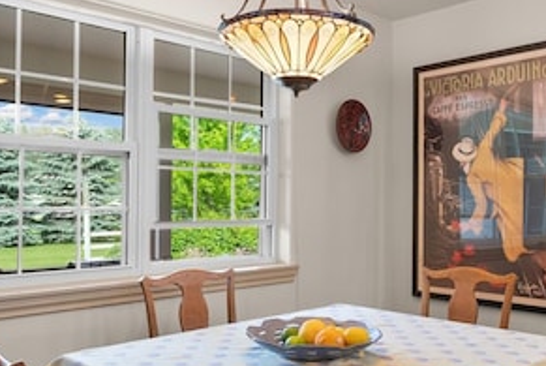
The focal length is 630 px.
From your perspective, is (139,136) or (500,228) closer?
(139,136)

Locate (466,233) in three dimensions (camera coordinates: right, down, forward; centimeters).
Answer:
(117, 31, 374)

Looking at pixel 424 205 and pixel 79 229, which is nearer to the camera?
pixel 79 229

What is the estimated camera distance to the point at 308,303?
3.63 metres

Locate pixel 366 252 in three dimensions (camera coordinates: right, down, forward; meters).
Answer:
(0.61, 0.45, 4.02)

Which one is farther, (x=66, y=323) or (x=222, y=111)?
(x=222, y=111)

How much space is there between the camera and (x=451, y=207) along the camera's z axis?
382 cm

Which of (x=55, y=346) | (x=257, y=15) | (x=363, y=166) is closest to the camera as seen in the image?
(x=257, y=15)

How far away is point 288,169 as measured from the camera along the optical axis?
3573 mm

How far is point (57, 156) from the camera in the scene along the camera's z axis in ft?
9.16

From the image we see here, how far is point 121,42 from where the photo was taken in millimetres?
3006

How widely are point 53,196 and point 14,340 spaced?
0.62 meters

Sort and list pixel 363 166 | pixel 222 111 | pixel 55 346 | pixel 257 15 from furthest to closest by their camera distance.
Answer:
1. pixel 363 166
2. pixel 222 111
3. pixel 55 346
4. pixel 257 15

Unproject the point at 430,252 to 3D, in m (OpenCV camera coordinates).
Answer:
(1.00, 0.44, 3.92)

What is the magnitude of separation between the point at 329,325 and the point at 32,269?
53.5 inches

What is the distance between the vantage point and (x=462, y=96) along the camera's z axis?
375 cm

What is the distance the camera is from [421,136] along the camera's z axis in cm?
397

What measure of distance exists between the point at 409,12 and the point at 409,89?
1.59ft

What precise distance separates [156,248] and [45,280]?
573mm

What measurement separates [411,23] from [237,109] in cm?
141

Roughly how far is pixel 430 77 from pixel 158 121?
5.88 ft

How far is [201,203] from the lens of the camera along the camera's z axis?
10.8 feet

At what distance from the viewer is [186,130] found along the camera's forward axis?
127 inches
